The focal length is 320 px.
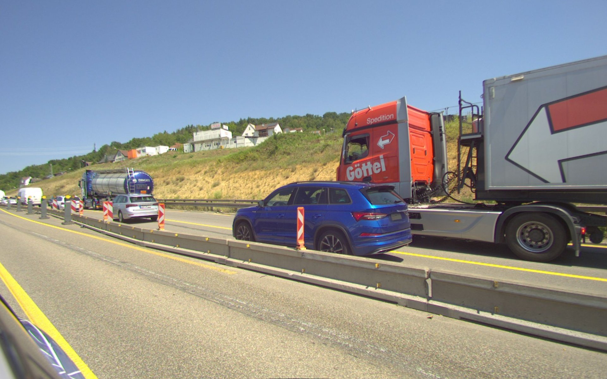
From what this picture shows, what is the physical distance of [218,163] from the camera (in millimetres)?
41999

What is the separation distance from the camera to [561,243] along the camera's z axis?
6.08 meters

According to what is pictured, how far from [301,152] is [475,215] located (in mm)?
24585

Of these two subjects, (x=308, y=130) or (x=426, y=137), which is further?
(x=308, y=130)

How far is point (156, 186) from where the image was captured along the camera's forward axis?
85.3 feet

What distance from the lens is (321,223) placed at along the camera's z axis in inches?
239

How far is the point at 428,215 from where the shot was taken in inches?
225

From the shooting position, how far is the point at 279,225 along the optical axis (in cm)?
695

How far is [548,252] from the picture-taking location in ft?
21.3

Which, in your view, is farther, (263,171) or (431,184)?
(263,171)

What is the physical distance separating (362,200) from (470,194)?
142 inches

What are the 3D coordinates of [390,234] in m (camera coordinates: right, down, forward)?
(1.50, 0.73, 5.15)

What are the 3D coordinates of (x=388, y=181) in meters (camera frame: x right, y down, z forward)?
(1.84, -0.14, 6.46)

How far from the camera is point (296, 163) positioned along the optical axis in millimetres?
28883

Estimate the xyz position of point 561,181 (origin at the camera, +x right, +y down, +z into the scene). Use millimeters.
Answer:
(4885, -124, 5880)

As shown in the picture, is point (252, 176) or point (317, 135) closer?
point (252, 176)

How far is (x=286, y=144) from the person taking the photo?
3582 centimetres

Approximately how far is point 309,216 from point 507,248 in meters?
4.60

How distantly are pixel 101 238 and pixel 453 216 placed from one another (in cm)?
1095

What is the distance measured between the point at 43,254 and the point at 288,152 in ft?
82.6

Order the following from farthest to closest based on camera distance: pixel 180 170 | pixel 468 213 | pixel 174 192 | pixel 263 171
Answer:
pixel 180 170 > pixel 174 192 > pixel 263 171 > pixel 468 213

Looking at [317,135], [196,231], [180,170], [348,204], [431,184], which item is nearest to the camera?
[348,204]

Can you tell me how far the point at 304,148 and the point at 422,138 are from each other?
23.6 meters
